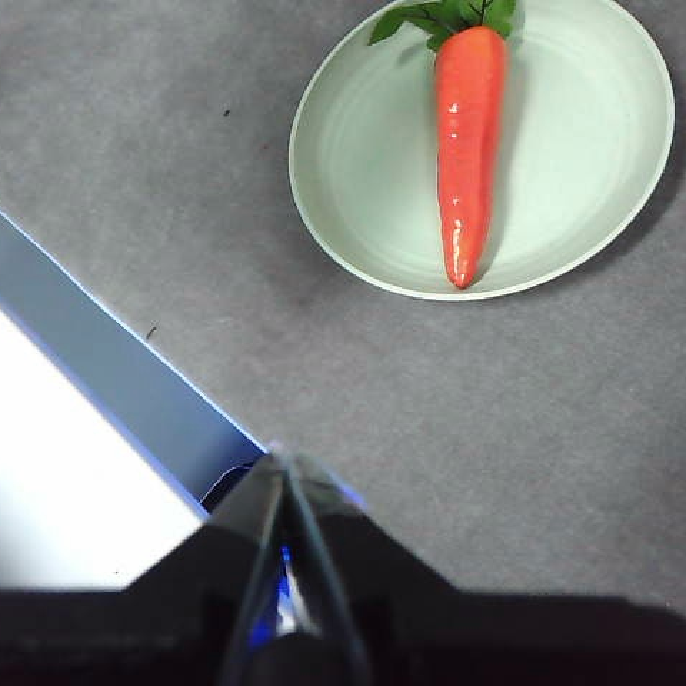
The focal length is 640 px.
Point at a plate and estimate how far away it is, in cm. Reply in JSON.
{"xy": [588, 100], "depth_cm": 34.7}
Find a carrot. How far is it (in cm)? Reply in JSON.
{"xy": [468, 29], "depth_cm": 35.6}
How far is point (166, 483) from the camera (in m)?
0.407
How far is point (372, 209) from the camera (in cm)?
37.4
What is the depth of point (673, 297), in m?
0.312
